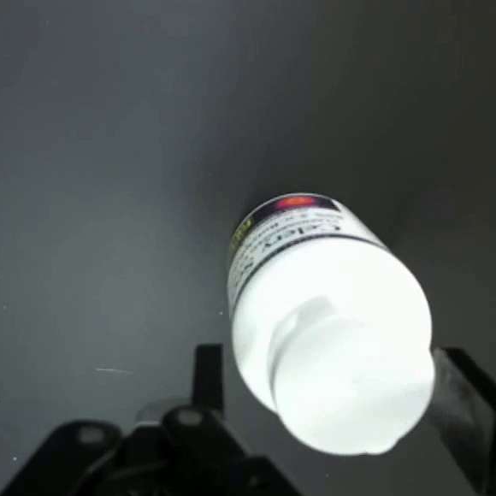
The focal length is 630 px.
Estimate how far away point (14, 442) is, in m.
0.277
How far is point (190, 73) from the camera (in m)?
0.223
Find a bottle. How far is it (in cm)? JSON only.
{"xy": [331, 319], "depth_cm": 15.4}
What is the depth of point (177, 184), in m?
0.236
